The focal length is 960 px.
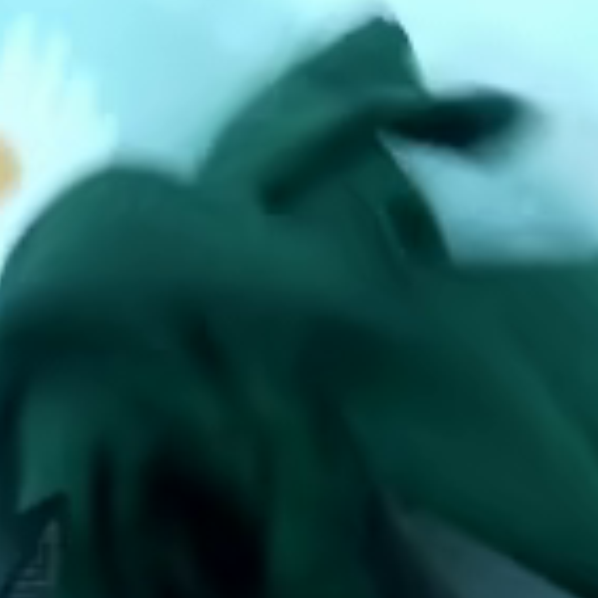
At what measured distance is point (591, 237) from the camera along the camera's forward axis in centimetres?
32.2

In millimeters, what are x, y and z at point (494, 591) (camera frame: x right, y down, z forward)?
(29, 44, 147)

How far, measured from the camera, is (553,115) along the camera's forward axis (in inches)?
12.88

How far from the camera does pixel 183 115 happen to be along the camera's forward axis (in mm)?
369

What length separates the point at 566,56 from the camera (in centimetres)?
32.7

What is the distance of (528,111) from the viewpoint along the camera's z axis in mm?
331

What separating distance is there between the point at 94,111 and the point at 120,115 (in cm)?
1.2

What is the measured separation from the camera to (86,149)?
0.382 meters

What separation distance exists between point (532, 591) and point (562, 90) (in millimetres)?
216

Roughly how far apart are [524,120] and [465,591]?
0.708 feet

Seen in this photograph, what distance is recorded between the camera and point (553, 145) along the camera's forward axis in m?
0.327

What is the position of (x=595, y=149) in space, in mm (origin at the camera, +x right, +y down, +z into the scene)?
(95, -48, 322)

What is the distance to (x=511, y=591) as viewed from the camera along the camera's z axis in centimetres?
14.8

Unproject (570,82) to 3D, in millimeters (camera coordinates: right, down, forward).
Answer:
(87, -70, 326)

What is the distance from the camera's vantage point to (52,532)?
17.4 cm
